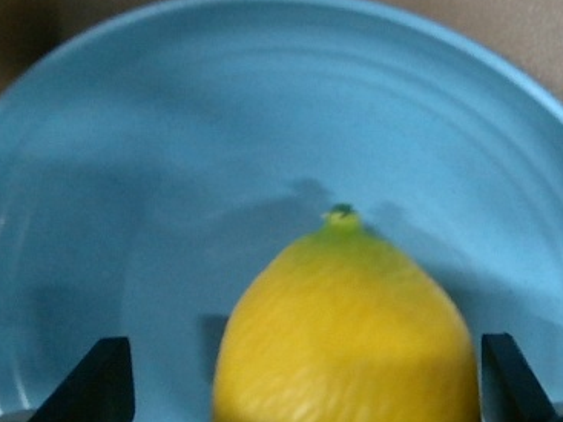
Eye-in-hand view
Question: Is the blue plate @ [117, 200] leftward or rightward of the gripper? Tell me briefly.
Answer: Left.

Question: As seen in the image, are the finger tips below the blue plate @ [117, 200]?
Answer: Yes.

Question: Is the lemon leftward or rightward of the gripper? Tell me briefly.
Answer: Right.

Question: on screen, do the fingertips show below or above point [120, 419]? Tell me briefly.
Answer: In the image, the fingertips are above point [120, 419].

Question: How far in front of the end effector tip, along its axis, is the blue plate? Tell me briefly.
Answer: Approximately 0.013 m.

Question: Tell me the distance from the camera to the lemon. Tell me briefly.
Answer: Roughly 0.121 m.

